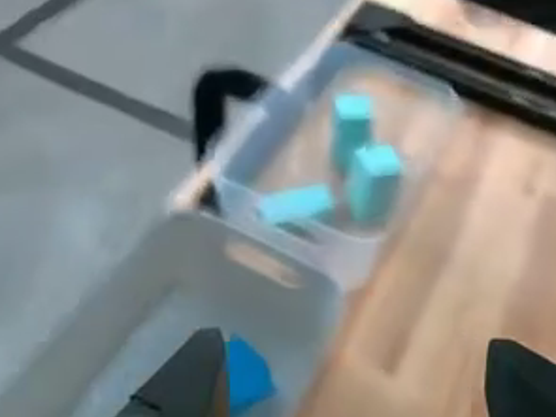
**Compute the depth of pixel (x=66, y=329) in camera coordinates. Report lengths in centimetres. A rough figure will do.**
36 cm.

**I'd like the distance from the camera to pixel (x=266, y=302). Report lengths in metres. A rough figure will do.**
0.44 m.

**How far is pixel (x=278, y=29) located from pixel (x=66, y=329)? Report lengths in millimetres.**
1878 mm.

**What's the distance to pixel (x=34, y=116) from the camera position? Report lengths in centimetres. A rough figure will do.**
178 cm.

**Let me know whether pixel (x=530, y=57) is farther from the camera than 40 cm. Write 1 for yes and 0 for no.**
1

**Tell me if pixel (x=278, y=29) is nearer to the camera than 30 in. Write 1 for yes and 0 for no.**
0

